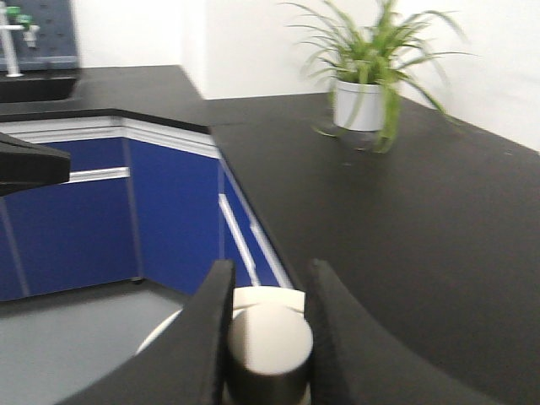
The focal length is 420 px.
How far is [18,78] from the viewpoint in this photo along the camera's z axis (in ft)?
5.172

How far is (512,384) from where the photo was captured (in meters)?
0.421

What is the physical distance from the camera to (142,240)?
1495 mm

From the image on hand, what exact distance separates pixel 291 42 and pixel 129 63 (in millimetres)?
895

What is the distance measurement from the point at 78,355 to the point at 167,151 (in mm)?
719

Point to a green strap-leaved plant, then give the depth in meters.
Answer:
(372, 42), 1.020 meters

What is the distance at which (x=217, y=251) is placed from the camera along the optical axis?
134.1 centimetres

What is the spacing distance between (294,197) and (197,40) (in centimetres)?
86.0

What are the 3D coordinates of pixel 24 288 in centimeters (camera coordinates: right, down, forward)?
(-84.4, 34.2, 143.1)

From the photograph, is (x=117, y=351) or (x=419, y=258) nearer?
(x=419, y=258)

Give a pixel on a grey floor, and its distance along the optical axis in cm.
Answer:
[68, 337], 140.3 cm

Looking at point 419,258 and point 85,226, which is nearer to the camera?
point 419,258

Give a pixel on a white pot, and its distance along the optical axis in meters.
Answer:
(358, 105), 1.059 meters

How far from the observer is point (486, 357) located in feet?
1.484

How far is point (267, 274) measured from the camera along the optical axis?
77.8 centimetres

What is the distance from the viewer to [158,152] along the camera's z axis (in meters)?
1.274

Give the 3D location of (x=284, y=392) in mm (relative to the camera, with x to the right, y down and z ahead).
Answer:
(3, 47, 97)

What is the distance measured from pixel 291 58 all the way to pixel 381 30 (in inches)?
16.94

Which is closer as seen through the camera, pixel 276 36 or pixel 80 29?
pixel 276 36

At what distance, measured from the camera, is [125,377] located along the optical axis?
0.065m
